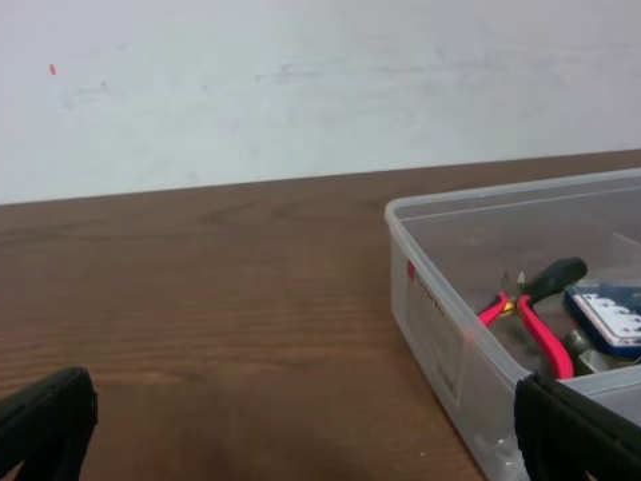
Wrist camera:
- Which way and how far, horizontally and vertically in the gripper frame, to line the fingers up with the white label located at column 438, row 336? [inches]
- Right: 3.1 in / down: 3.6 in.
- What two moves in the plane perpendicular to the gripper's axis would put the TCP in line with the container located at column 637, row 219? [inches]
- Right: 12.0 in / down: 3.3 in.
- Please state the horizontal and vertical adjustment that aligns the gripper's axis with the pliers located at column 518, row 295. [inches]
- Right: 6.5 in / down: 4.5 in.
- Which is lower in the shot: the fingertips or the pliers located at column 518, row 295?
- The fingertips.
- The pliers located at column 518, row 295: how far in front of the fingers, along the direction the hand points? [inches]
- 8.4 in.
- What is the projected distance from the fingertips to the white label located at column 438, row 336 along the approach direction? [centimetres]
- 13.4 cm.
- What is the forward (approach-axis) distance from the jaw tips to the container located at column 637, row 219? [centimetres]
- 29.4 cm.
